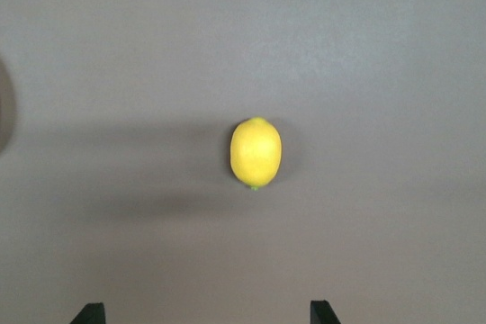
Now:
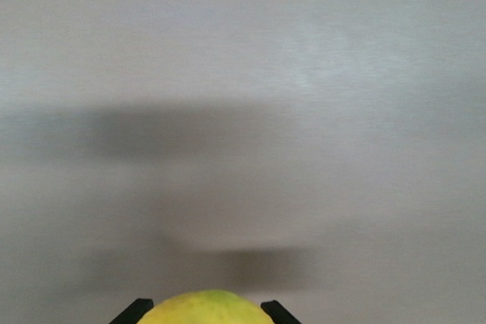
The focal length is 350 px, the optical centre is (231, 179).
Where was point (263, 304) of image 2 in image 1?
on the gripper
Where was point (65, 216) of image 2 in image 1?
[112, 89]
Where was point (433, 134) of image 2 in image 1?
[271, 53]
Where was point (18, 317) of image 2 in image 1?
[88, 140]
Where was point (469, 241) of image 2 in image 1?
[290, 102]
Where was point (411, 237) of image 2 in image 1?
[265, 100]
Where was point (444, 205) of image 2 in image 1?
[278, 85]
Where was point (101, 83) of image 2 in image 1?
[130, 29]
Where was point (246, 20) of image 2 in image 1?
[190, 2]
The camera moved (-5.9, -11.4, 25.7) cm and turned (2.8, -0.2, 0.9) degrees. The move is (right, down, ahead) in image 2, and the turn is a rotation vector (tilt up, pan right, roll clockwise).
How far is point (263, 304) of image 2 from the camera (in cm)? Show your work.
In image 1: it moves with the camera, so can't triangulate
Estimated depth ≈ 14.6 cm
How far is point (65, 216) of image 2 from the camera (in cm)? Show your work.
In image 1: (112, 89)
Lens distortion: small
Without the rotation = (112, 89) rotated by (-2.8, 0.2, -0.9) degrees = (113, 109)
Disparity in y = 109 - 216 = -107 px
Pixels from centre = 109 - 179 = -70 px
Depth = (focal length · move down - pixels from centre · move ahead) / disparity = (350 · (-11.4) - (-70) · 25.7) / (-107) = (-3990 - (-1799)) / (-107) = -2191 / (-107) = 20.5 cm
